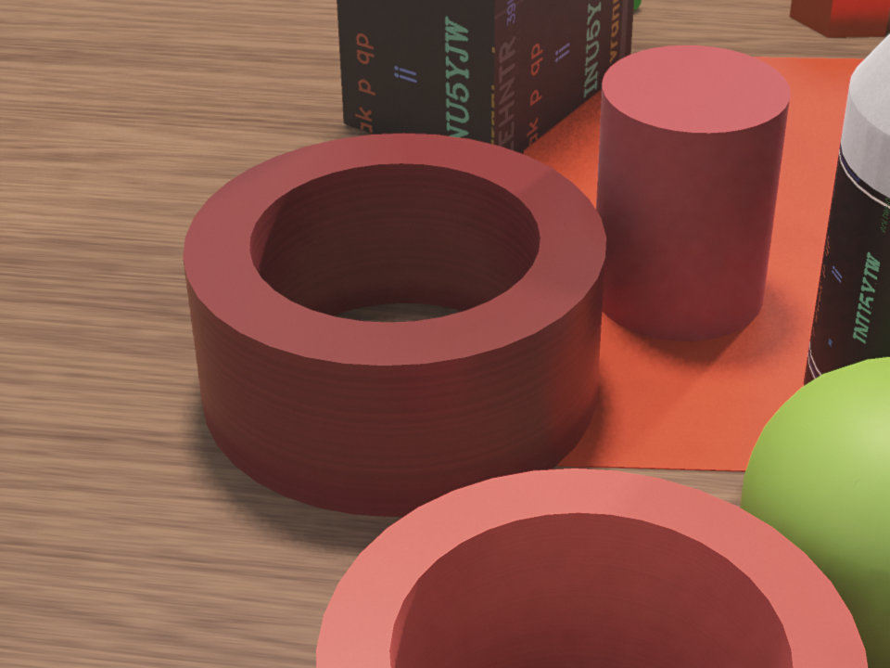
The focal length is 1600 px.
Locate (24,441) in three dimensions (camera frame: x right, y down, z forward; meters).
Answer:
(-0.113, 0.029, 0.428)

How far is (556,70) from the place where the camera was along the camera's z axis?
0.548m

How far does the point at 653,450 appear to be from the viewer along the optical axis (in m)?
0.421

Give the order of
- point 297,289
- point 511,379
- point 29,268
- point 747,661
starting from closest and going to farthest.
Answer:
point 747,661 → point 511,379 → point 297,289 → point 29,268

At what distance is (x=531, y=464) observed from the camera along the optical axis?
0.408m

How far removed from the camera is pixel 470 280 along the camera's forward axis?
0.465 metres

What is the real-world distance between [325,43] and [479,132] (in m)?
0.116

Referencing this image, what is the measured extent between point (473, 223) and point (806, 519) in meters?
0.155

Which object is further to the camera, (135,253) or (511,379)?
(135,253)

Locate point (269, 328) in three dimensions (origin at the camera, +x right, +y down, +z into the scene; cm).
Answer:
(-4.2, -0.1, 38.6)

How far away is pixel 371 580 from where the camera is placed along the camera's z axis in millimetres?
318

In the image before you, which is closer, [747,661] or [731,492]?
[747,661]

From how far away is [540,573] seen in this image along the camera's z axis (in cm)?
34.2

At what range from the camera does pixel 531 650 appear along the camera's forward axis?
35.6 cm

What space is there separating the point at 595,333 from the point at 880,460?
0.104 m

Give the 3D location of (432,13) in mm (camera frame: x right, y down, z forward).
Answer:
(-4, -103, 515)

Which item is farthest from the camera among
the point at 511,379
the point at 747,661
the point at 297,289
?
the point at 297,289

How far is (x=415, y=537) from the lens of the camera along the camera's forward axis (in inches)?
12.89

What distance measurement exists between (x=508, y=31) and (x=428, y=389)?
0.174 m

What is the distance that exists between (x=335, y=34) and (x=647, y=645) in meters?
0.342

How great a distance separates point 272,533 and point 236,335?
0.168 feet

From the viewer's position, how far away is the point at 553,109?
55.5cm

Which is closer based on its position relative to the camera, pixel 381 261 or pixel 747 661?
pixel 747 661
